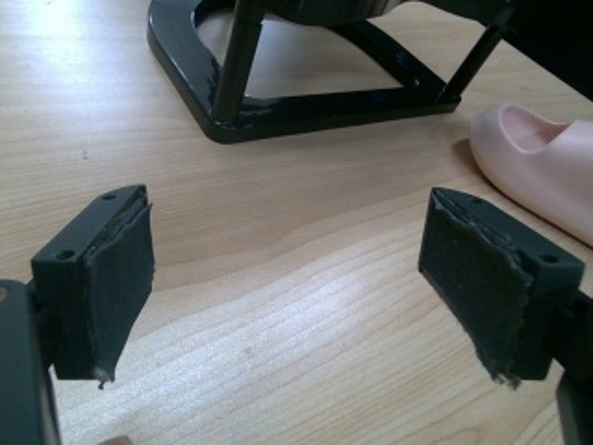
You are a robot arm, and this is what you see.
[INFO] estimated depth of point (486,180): 33.8 cm
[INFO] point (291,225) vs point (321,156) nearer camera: point (291,225)
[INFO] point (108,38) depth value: 29.1 cm
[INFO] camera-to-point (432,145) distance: 34.6 cm
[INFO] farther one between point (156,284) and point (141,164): point (141,164)
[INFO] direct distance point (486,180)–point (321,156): 14.7 cm
